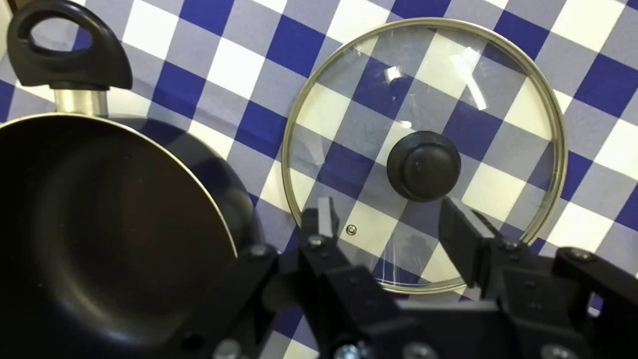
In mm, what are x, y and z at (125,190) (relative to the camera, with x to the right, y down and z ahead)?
(-193, 10, 366)

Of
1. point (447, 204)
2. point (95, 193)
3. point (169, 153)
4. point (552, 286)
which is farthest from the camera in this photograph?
point (95, 193)

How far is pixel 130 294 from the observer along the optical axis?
1.256 ft

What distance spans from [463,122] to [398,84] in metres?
0.07

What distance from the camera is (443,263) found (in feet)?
1.15

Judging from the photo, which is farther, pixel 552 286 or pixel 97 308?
pixel 97 308

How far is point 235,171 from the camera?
13.88 inches

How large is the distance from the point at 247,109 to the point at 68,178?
0.19 metres

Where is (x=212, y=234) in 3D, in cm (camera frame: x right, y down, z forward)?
(-10.5, 5.3, 35.8)

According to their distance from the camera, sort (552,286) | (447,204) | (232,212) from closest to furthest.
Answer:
(552,286) → (447,204) → (232,212)

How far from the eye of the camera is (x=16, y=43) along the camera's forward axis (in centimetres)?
23.6

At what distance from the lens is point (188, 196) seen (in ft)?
1.16

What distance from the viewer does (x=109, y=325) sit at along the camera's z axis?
0.38 metres

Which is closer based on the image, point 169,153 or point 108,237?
point 169,153

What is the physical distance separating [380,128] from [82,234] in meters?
0.32

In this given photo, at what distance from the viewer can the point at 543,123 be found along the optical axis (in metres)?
0.32

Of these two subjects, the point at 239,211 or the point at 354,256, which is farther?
the point at 354,256

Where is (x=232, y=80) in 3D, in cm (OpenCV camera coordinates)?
(-8.0, -9.2, 33.8)

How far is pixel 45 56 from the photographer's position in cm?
23.6

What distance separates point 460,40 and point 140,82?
11.53 inches

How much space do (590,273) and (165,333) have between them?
0.38 m

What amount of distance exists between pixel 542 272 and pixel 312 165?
255 mm

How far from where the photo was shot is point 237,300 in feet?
0.31
